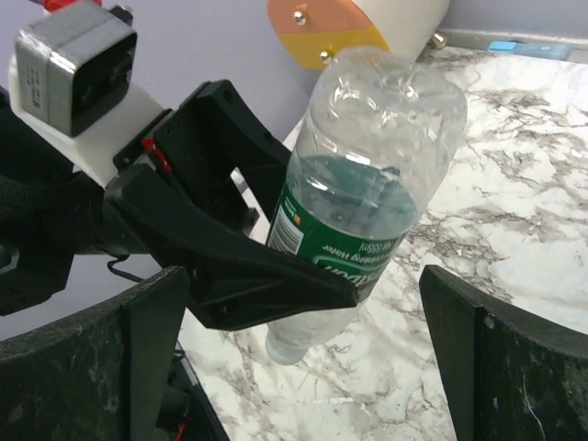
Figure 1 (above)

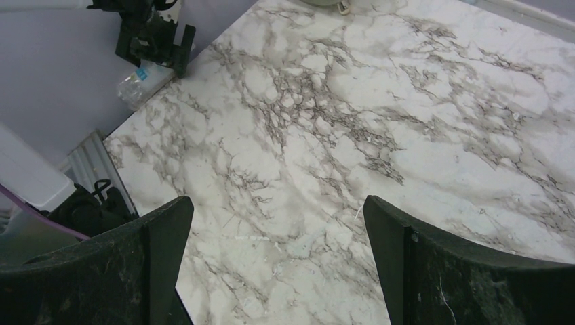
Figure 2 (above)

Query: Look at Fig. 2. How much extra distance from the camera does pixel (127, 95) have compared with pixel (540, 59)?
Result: 239 millimetres
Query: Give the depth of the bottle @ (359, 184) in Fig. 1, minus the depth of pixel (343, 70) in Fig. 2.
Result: -387 millimetres
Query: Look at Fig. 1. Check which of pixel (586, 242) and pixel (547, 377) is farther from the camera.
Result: pixel (586, 242)
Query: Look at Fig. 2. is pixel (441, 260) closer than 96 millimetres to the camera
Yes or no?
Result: yes
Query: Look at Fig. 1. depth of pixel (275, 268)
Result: 189 millimetres
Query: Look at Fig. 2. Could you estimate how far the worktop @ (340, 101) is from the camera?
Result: 519 millimetres
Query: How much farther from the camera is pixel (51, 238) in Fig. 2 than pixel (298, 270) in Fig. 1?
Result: 406 millimetres
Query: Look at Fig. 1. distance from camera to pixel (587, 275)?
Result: 389 millimetres
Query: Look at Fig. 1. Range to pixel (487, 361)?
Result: 91 millimetres
